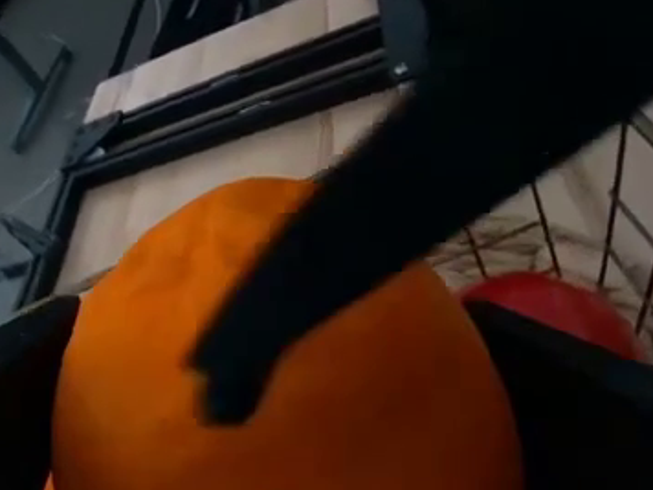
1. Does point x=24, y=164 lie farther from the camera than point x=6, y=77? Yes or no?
No
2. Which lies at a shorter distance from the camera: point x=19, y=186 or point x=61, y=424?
Point x=61, y=424
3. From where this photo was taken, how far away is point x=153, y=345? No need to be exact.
7 cm
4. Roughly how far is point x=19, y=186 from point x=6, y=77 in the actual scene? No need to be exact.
117 cm
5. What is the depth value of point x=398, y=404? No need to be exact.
8 cm
